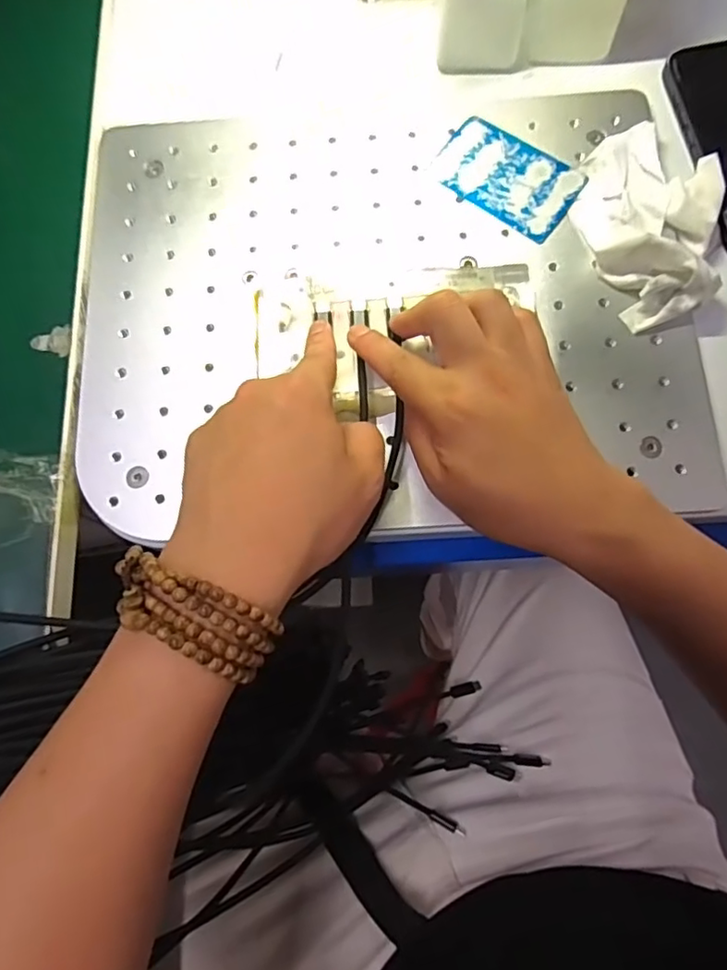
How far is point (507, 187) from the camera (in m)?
0.354
